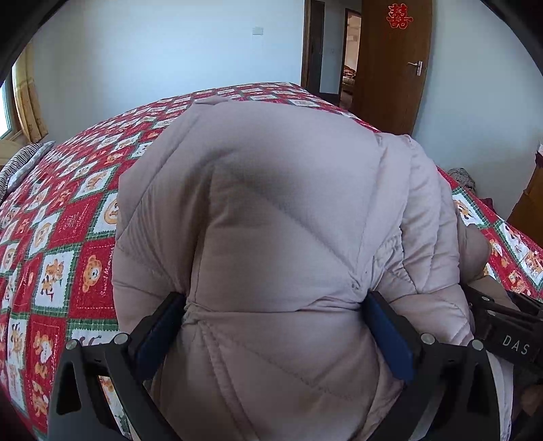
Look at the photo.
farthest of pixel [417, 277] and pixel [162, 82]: pixel [162, 82]
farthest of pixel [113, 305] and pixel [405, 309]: pixel [113, 305]
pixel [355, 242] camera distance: 3.8 inches
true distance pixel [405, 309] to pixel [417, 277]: 0.8 inches
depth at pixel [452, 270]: 3.7 inches
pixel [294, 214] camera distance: 3.7 inches
